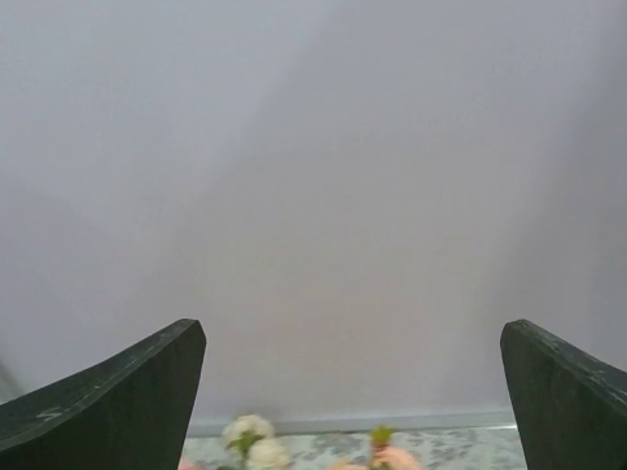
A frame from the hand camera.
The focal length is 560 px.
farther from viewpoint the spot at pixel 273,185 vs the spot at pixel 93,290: The spot at pixel 93,290
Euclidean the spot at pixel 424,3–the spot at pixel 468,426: 21.9 inches
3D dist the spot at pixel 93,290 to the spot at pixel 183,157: 11.1 inches
